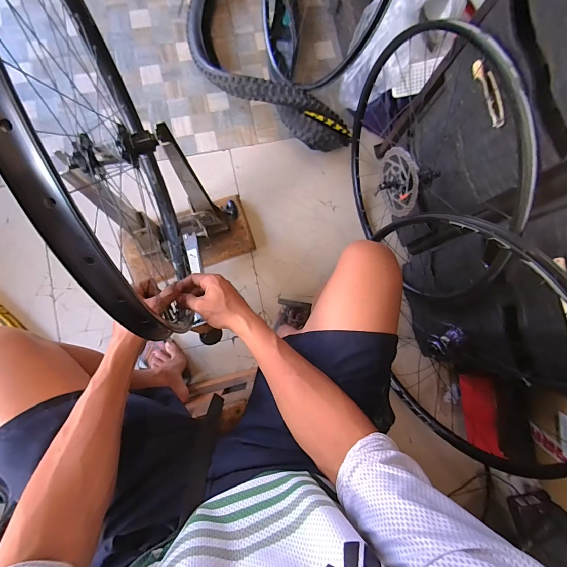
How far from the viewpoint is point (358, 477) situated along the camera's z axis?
331mm

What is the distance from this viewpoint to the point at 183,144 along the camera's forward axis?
1.03 meters

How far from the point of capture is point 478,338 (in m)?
0.69

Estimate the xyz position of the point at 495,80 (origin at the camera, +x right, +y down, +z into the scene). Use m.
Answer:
(0.344, -0.329, 0.529)

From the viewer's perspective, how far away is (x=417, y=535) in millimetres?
252

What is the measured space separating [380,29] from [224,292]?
778mm

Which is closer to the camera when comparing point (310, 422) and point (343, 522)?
point (343, 522)

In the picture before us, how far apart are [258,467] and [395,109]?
3.289 feet

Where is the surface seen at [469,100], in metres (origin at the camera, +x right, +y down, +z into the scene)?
(0.344, -0.337, 0.602)

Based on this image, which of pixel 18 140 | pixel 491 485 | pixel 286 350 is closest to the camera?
pixel 18 140

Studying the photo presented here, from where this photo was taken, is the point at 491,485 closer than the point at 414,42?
No

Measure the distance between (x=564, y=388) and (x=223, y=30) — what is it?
136.2 cm

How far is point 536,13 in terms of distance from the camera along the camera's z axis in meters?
0.47

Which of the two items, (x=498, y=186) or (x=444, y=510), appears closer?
(x=444, y=510)

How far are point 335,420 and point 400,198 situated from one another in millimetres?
577

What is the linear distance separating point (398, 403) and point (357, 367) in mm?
646

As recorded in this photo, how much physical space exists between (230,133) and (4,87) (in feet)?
3.01

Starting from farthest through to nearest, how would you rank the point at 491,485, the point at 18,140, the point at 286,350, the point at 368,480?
the point at 491,485 → the point at 286,350 → the point at 368,480 → the point at 18,140

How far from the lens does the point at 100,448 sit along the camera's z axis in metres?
0.37

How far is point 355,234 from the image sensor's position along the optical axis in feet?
3.43

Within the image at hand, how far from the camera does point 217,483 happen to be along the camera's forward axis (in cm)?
41.4

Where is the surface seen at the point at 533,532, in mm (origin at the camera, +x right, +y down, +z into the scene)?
(559, 558, 728)

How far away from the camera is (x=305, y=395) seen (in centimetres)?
40.8
